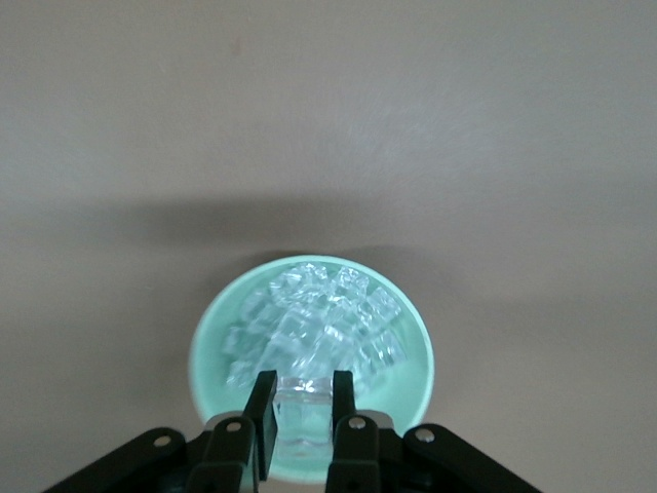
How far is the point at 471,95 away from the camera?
242mm

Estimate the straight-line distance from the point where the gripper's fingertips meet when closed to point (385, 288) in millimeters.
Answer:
75

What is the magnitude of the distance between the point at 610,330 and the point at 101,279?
34.4 cm

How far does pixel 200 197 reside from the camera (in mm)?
252

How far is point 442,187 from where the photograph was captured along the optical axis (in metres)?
0.251

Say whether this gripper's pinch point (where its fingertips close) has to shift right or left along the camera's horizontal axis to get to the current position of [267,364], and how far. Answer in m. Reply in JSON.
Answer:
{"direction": "left", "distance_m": 0.028}

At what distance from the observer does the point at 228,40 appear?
236mm

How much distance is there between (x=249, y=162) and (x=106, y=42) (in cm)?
11.0

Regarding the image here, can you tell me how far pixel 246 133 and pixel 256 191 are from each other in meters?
0.036

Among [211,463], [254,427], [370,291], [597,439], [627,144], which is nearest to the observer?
[211,463]

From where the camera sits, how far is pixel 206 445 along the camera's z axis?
109 millimetres

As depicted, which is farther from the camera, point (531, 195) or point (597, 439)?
point (597, 439)

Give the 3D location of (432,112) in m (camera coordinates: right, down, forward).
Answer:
(0.063, -0.083, 0.243)

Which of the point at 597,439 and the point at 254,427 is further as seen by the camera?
the point at 597,439

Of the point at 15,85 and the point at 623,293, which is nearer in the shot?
the point at 15,85

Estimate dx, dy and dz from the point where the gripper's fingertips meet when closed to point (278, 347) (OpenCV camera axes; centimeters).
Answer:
(-2.0, 0.0, 7.3)

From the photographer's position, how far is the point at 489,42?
237 millimetres

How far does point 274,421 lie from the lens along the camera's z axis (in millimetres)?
147

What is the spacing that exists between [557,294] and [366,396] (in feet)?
0.473

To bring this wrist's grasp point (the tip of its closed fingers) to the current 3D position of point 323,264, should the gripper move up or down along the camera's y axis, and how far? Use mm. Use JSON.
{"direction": "up", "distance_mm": 51}

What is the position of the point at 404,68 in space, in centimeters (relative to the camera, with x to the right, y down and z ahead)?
(4.5, -10.9, 23.9)

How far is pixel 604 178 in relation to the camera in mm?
250

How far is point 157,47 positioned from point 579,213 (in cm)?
28.3

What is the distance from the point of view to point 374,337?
9.22 inches

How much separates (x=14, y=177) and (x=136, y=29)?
0.397 ft

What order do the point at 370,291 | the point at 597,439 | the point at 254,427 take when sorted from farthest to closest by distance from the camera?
the point at 597,439
the point at 370,291
the point at 254,427

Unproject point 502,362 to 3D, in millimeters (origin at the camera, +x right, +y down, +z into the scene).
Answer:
(118, 78, 272)
